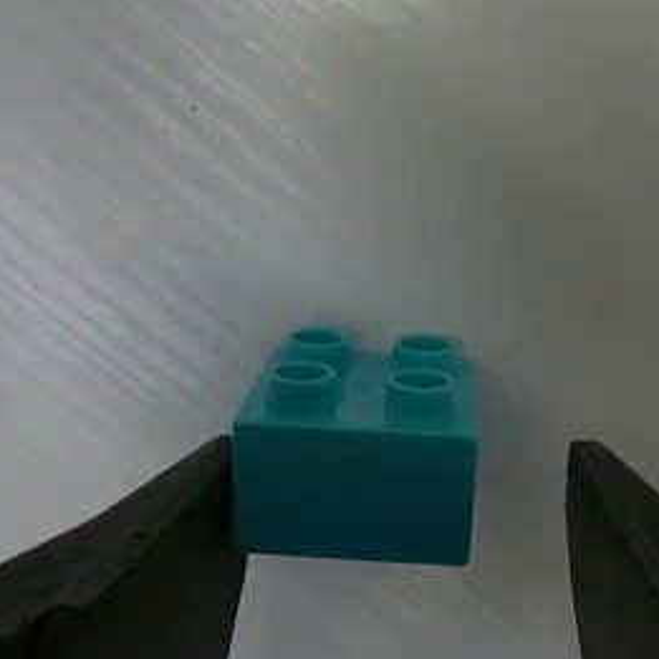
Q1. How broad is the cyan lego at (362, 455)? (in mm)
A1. roughly 30 mm

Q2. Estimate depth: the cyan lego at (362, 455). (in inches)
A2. Roughly 4.8 in.

